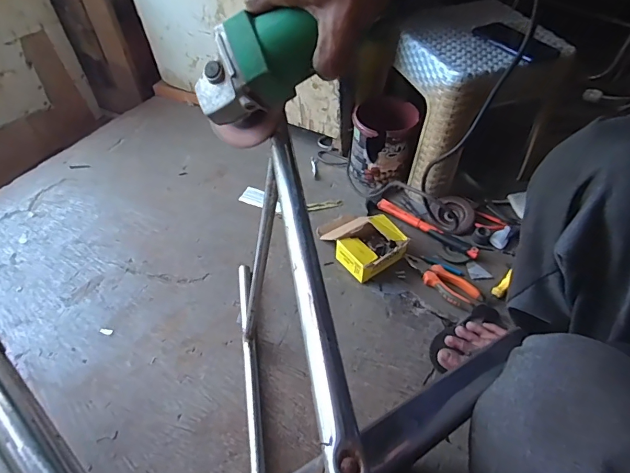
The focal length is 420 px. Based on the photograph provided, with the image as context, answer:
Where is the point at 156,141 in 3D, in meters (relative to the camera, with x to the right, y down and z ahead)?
(-0.414, -0.249, 1.091)

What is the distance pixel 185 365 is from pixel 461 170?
0.709m

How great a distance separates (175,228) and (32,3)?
0.777m

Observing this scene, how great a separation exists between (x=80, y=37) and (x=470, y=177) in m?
1.200

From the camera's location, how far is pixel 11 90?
1139mm

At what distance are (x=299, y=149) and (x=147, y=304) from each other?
51.8 centimetres

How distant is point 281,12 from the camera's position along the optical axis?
0.323 meters

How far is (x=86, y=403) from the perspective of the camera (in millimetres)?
659

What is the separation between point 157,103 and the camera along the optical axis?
1204mm

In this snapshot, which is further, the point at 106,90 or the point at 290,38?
the point at 106,90

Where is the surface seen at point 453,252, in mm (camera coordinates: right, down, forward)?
(274, 33, 826)

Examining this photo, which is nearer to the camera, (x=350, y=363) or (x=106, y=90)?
(x=350, y=363)

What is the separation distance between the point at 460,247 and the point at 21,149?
4.022 feet

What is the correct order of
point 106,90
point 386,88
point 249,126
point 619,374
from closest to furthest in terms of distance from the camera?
point 619,374 < point 249,126 < point 386,88 < point 106,90

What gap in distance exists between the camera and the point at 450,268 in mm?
806

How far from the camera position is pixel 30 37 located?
1.130m

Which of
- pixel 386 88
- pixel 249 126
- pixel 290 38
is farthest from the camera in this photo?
pixel 386 88

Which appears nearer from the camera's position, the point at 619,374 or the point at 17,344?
the point at 619,374

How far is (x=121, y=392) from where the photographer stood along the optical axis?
671 millimetres

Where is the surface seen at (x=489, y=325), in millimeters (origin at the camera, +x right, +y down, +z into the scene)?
(297, 152, 710)

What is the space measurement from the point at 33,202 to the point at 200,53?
53.4 centimetres

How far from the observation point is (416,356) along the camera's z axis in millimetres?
693

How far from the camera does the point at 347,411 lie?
0.789 feet
